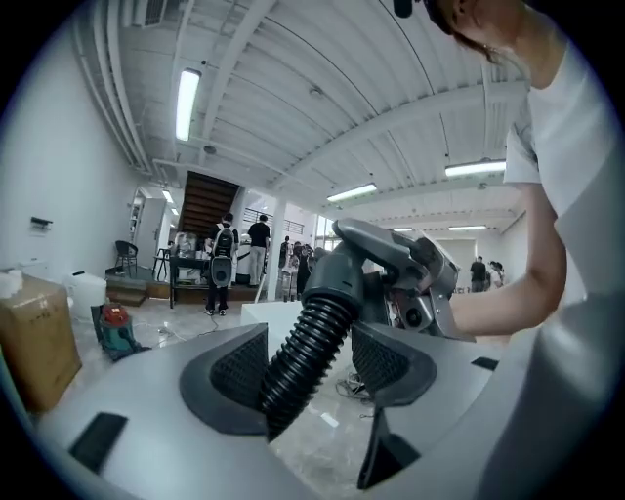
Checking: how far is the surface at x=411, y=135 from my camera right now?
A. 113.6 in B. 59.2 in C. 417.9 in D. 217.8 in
B
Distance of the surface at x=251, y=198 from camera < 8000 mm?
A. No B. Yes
B
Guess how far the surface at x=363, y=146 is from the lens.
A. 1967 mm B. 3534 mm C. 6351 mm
A
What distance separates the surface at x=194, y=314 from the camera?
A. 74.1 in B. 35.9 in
A
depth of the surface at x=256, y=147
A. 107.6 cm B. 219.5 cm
B
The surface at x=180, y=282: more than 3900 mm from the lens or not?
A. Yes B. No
B
